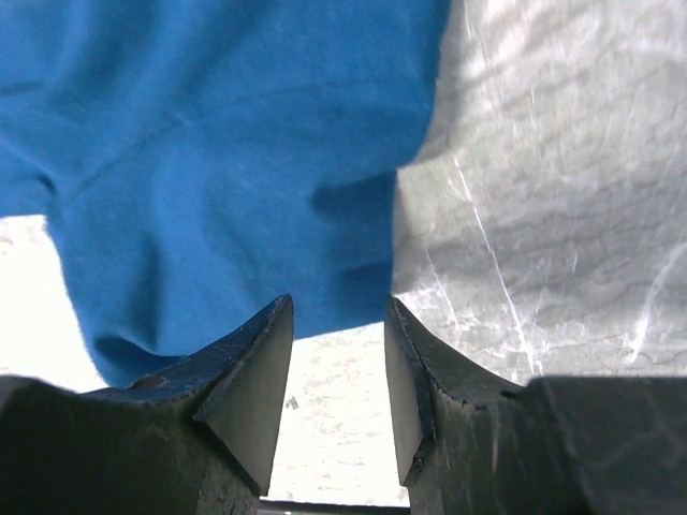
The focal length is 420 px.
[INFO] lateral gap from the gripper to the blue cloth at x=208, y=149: 5 centimeters left
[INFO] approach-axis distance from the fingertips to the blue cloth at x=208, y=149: 6 centimeters
